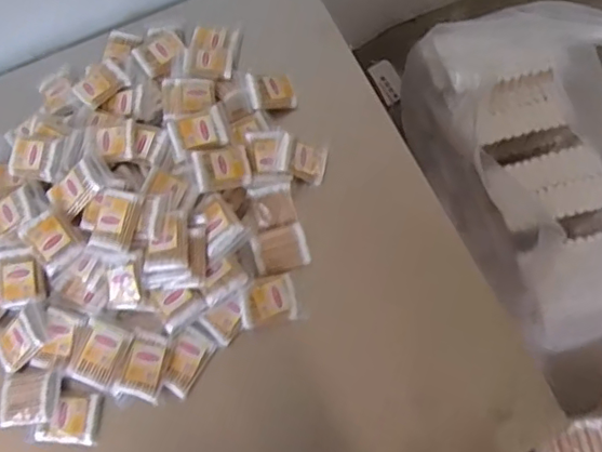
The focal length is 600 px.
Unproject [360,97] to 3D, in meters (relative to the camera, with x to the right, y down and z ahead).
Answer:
(0.088, -0.200, 0.894)

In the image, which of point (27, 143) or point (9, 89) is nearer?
point (27, 143)

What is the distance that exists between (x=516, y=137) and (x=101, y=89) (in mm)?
712

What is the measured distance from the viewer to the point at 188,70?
0.870 metres

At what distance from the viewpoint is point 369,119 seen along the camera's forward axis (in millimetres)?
884

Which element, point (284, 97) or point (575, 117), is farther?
point (575, 117)

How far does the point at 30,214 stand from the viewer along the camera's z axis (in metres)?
0.818

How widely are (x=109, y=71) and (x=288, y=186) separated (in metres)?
0.321

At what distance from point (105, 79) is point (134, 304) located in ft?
1.076

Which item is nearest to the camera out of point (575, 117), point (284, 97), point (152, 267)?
point (152, 267)

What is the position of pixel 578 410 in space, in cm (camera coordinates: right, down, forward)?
(54.1, 34.4, 128.5)

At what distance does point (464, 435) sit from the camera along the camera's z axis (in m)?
0.802

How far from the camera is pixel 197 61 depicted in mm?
874

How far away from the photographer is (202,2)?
3.113ft

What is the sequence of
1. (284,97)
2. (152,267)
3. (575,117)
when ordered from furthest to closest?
(575,117) → (284,97) → (152,267)

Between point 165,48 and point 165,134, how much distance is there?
0.166 meters

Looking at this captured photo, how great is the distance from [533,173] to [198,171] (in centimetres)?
59.0

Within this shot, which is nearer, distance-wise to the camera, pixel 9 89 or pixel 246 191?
pixel 246 191

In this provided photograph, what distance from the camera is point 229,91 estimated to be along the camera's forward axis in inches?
34.05

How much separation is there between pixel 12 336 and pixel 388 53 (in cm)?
104.4

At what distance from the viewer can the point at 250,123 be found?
84.5 cm

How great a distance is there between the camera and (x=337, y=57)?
91.1 centimetres

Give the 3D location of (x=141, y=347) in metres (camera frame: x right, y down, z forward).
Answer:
(-0.203, 0.143, 0.786)
